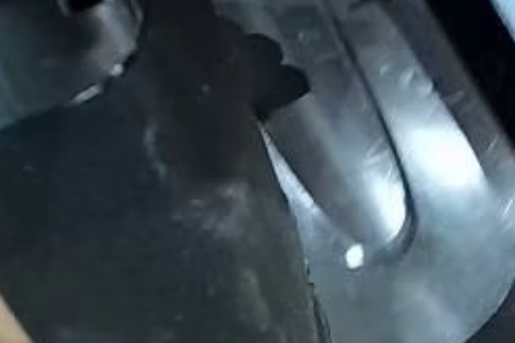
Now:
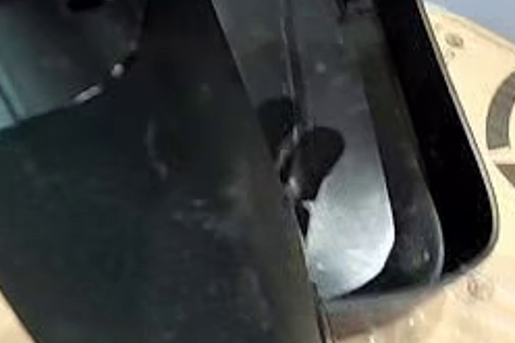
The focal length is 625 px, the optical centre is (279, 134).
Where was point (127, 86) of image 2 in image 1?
on the gripper
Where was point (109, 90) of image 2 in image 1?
on the gripper
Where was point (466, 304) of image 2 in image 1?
hidden
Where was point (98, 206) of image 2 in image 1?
on the gripper
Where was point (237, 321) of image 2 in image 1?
on the gripper
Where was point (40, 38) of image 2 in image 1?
on the gripper
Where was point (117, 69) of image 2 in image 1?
on the gripper
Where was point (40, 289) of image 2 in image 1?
on the gripper
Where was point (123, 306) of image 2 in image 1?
on the gripper
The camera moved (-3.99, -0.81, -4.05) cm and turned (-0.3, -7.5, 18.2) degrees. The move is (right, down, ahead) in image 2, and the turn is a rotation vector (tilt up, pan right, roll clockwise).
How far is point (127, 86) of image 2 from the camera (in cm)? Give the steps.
In image 1: it moves with the camera, so can't triangulate
Depth ≈ 6.4 cm
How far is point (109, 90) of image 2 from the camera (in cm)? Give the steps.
In image 1: it moves with the camera, so can't triangulate
Depth ≈ 6.4 cm
